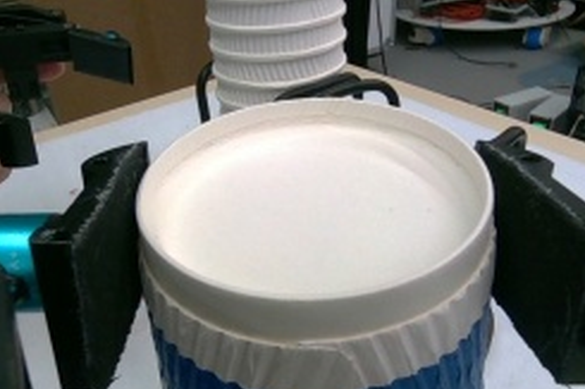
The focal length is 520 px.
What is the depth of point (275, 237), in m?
0.08
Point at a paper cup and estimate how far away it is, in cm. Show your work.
Pixel: (316, 230)
Endpoints: (146, 297), (488, 297)
Size in pixels = 488 - 146 = 342 px
Real size: about 5.4 cm
Depth = focal length * real size / size in pixels = 520 * 5.4 / 342 = 8.2 cm
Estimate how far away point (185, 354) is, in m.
0.08
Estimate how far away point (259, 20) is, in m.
0.26
